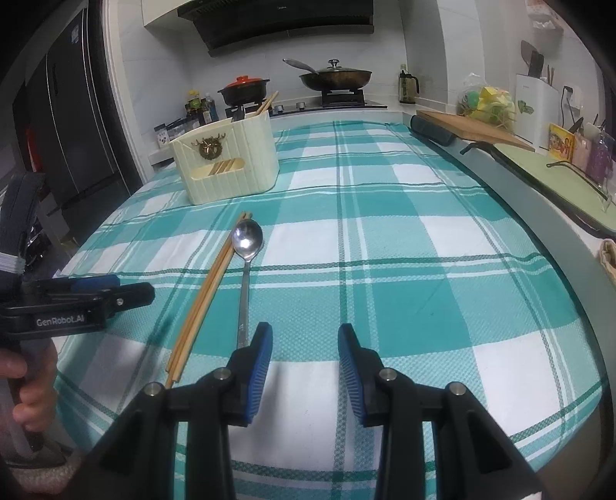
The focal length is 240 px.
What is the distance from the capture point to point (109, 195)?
2.771 feet

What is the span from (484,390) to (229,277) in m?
0.239

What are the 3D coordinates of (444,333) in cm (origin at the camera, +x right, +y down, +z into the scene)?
(10.4, 5.0, 14.8)

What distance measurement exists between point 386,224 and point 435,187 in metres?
0.140

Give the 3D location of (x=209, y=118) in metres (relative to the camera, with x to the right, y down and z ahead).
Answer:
(-0.533, -0.831, 1.067)

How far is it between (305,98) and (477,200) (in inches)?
46.74

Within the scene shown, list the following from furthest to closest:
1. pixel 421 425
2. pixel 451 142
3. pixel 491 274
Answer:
pixel 451 142
pixel 491 274
pixel 421 425

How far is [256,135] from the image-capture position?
12.10 inches

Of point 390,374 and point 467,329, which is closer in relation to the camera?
point 390,374

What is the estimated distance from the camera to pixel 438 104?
0.693 metres

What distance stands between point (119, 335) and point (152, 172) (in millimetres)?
928

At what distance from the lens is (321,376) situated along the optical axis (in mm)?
143

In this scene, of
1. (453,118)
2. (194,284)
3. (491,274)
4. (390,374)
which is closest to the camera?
(390,374)

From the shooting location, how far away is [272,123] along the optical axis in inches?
27.91

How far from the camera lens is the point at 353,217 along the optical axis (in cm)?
27.5

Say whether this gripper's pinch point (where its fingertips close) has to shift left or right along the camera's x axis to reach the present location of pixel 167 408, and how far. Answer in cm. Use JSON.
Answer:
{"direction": "left", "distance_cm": 5.0}

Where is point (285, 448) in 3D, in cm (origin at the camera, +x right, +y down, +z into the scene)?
(-1.1, 10.7, 10.9)

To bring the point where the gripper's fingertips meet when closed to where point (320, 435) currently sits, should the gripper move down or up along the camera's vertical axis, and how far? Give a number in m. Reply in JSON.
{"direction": "down", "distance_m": 0.063}

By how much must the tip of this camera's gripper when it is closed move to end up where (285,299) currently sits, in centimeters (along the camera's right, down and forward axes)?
(-1.6, -0.8, 6.9)

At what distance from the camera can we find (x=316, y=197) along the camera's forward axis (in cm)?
32.4

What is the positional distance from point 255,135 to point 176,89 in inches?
44.68

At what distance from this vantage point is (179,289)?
0.224 m

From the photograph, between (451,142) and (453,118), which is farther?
(453,118)

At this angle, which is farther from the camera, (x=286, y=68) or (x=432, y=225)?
(x=286, y=68)

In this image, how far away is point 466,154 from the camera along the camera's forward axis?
322 millimetres

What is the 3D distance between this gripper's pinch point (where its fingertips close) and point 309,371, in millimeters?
39

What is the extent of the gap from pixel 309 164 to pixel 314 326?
0.361 meters
